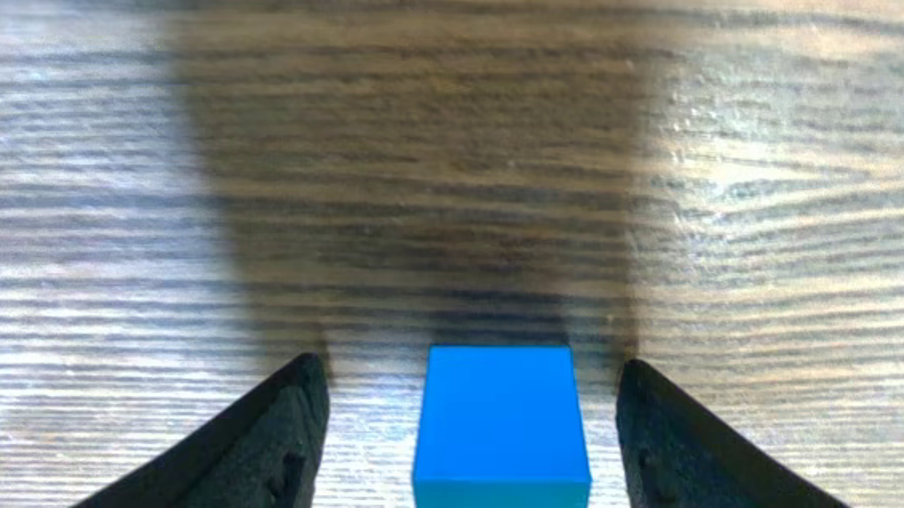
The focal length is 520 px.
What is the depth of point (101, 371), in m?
0.10
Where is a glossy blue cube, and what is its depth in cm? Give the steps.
Location: (500, 459)
Endpoints: (420, 427), (582, 427)
Apparent size = 582 - 420 = 162 px
True size ≈ 2.5 cm
Depth = focal length · true size / apparent size = 520 · 2.5 / 162 = 8.0 cm
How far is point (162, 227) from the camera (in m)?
0.08
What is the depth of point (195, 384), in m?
0.10
